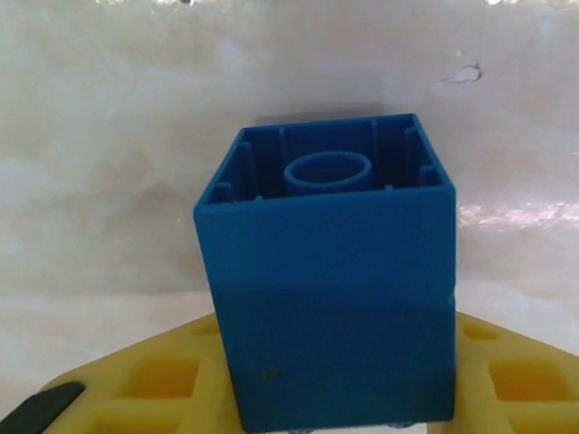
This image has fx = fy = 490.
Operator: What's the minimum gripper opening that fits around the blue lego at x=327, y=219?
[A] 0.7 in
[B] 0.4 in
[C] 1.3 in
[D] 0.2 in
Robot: [C]
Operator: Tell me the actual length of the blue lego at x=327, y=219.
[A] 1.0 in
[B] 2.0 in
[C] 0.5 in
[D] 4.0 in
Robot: [B]
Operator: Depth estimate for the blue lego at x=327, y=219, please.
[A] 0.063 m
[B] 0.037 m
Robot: [A]
